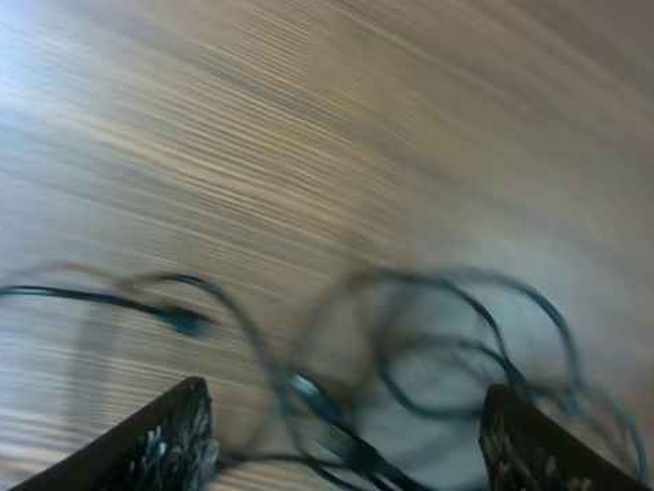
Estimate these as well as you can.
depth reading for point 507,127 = 237 mm
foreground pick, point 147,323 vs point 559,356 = point 147,323
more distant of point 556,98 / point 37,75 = point 556,98
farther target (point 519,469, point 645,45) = point 645,45
